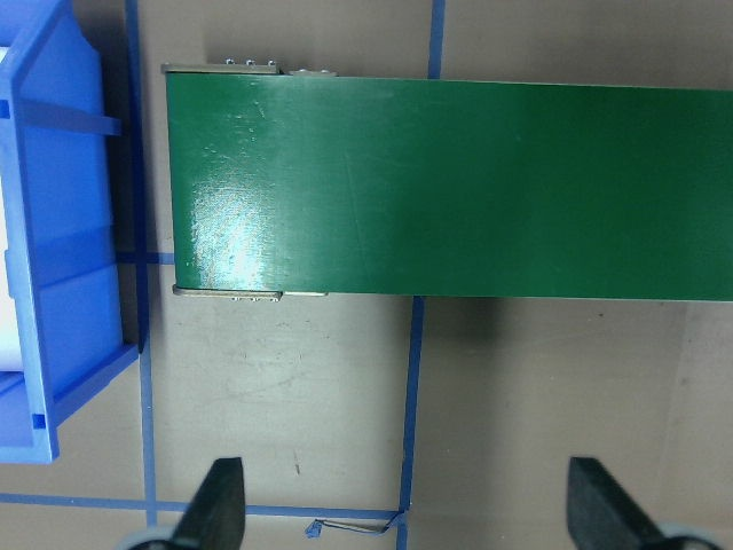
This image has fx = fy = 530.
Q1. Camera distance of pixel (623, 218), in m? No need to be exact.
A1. That's 0.38 m.

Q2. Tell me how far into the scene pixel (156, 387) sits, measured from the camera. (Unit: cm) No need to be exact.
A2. It's 48 cm away.

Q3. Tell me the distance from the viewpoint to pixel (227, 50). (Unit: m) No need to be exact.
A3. Roughly 0.42 m.

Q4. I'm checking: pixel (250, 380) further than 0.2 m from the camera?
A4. yes

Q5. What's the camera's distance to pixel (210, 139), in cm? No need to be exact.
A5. Close to 37 cm.

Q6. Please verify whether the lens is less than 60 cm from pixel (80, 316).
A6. yes

